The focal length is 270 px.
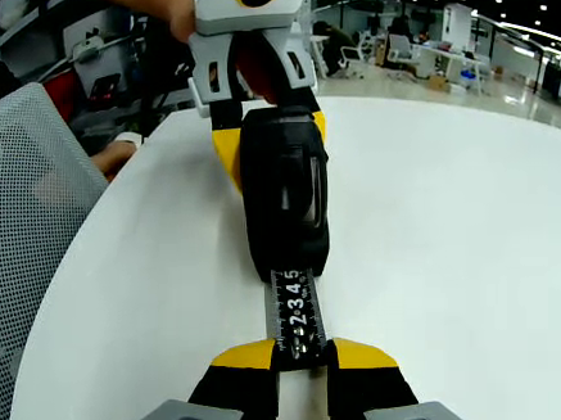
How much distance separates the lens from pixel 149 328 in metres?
0.144

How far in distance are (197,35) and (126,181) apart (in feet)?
0.628

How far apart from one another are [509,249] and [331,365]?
0.190 meters

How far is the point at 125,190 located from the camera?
0.895 feet

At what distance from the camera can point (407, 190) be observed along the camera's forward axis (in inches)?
9.51

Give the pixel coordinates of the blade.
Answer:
[293,312]

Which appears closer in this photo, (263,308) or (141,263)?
(263,308)

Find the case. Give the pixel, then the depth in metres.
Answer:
(285, 188), 0.146 metres

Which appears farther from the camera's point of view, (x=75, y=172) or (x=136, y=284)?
(x=75, y=172)

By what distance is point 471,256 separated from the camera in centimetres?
16.9

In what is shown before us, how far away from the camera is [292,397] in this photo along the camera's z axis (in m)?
0.111

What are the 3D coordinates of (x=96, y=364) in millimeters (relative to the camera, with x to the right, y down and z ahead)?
(-116, 95, 120)

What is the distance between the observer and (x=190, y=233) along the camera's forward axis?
0.700 ft

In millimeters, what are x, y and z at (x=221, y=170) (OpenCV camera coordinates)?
(-66, -43, 293)

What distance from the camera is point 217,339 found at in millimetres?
140

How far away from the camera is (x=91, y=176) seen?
0.273 meters

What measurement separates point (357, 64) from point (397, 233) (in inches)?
186.81

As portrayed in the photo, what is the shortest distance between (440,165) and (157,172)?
13.29 inches

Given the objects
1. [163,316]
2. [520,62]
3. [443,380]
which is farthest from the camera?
[520,62]
